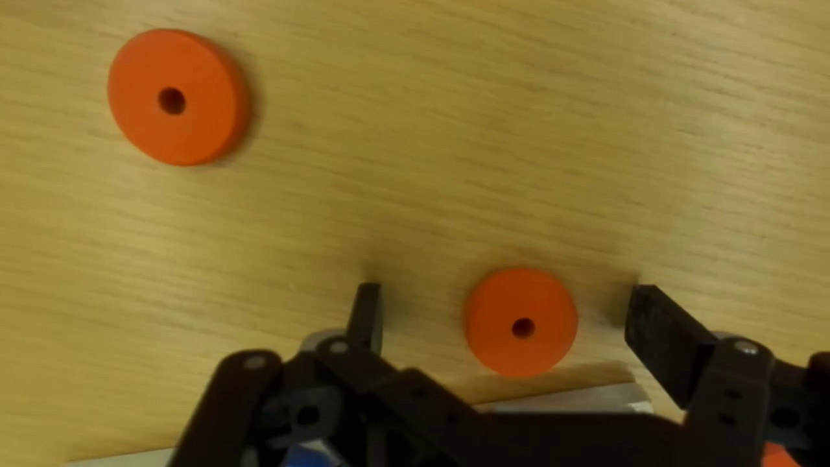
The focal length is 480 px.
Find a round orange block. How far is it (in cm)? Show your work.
Location: (500, 323)
Endpoints: (463, 321), (578, 321)
Size in the image = 578 − 463 = 115 px
Actual size ≈ 3.7 cm
Depth = focal length × actual size / size in the image = 480 × 3.7 / 115 = 15.4 cm
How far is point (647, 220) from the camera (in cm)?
15.3
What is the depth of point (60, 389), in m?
0.170
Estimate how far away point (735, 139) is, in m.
0.145
